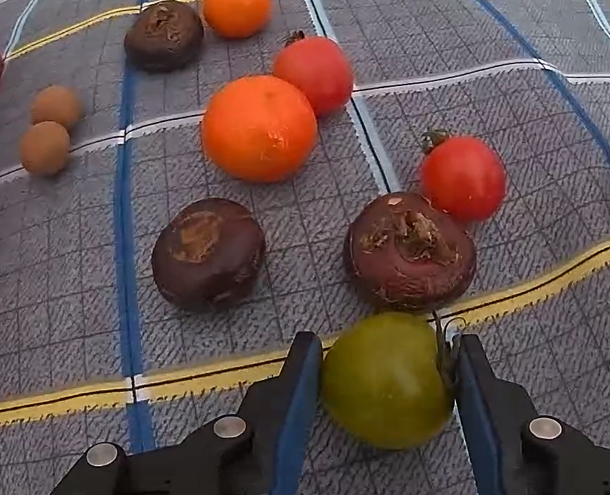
Query: Compare the depth of the spot at pixel (366,388) and the spot at pixel (515,400); which is closer to the camera? Format: JSON
Result: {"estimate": "spot at pixel (515,400)"}
Query: Compare the depth of the spot at pixel (577,238) and the spot at pixel (487,465); which is closer to the camera? Format: JSON
Result: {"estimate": "spot at pixel (487,465)"}
Query: Compare the depth of the spot at pixel (489,474) and the spot at pixel (455,462); which is closer to the camera? Format: JSON
Result: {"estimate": "spot at pixel (489,474)"}
Query: How far back from the lens is the spot at pixel (571,422), in centimeters? Format: JSON
Result: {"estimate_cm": 11.7}
Query: If I drew a straight line from the spot at pixel (487,465) to the spot at pixel (489,474), how long would it be, in centimeters? Format: JSON
Result: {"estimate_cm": 0.3}
